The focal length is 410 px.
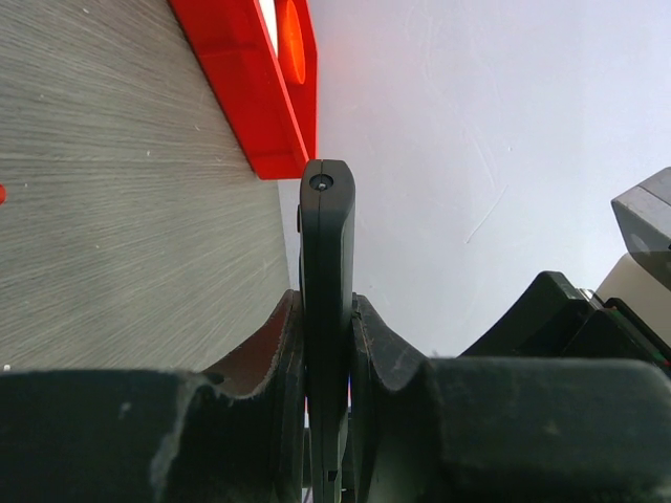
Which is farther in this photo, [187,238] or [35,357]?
[187,238]

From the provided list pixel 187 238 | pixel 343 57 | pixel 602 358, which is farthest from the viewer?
pixel 343 57

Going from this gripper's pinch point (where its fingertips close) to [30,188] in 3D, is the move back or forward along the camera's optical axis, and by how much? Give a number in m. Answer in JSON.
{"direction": "forward", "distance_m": 0.044}

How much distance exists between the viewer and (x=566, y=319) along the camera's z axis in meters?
0.180

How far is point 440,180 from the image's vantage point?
0.694 metres

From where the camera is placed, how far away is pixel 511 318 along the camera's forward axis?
0.194 m

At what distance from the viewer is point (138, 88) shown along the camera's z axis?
290 mm

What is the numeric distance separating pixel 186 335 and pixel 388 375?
0.947 feet

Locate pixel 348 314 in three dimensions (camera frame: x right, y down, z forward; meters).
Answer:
(0.003, 0.016, 0.105)

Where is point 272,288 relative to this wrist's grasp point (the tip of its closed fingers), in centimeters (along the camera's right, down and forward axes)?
(-8.7, 3.1, 43.0)

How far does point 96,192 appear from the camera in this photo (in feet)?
0.781

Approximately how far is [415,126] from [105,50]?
20.25 inches

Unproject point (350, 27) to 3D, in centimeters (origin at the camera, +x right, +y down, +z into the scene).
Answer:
(2.3, -36.7, 66.3)

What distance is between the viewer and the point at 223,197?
43.3 centimetres

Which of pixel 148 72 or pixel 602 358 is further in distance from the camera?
pixel 148 72

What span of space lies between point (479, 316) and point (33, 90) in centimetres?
69.6

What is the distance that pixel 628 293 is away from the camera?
0.173 metres

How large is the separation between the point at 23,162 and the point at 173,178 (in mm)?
142

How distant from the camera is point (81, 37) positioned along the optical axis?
0.236 m

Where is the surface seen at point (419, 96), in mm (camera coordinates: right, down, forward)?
(137, -257, 672)

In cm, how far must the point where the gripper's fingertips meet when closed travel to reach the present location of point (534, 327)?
9.8

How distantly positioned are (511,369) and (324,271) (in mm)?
63

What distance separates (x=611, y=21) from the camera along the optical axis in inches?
24.29

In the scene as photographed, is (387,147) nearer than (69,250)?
No

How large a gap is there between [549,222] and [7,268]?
71.7cm

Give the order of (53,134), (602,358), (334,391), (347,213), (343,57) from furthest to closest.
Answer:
(343,57) > (53,134) > (602,358) > (334,391) > (347,213)

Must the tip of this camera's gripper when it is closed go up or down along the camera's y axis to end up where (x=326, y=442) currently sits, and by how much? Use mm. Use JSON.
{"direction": "down", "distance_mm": 41}
